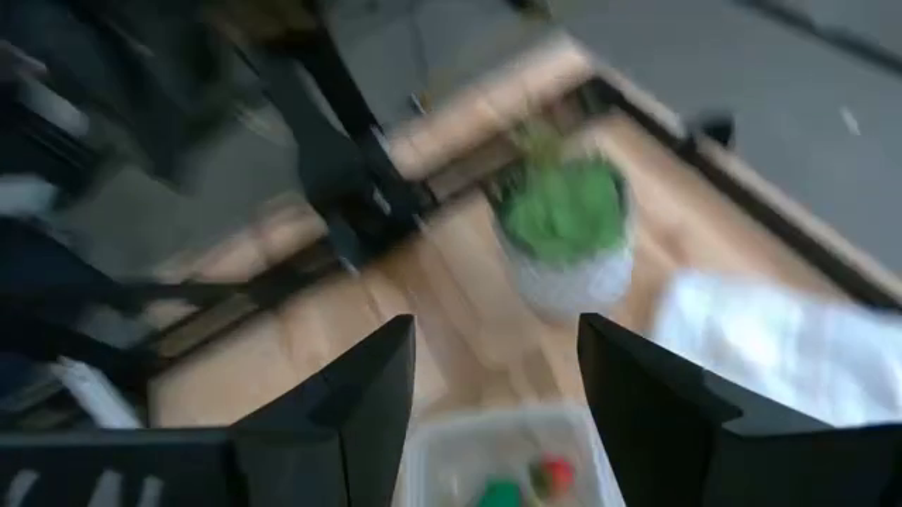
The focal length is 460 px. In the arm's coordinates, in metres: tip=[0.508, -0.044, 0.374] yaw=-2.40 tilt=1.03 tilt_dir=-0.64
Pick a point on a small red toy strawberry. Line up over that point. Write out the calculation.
Small red toy strawberry: at (553, 469)
Where the gripper would land: below the image
Error right in the image ≈ -0.030 m
Error up in the image ≈ 0.035 m
Image right, in the arm's axes = (cos(yaw), sin(yaw)) = (cos(-2.40), sin(-2.40)) = (-0.737, -0.675)
Image up, in the arm's axes = (-sin(yaw), cos(yaw)) = (0.675, -0.737)
Move = error right × image right + error up × image up = -0.030 × (-0.737, -0.675) + 0.035 × (0.675, -0.737) = (0.046, -0.006) m
Target = tip + move = (0.508, -0.044) + (0.046, -0.006) = (0.554, -0.050) m
Distance to move = √(0.046² + (-0.006)²) = 0.046 m
Lined up to begin with (within 0.02 m)? 0.046 ≥ 0.02, so no
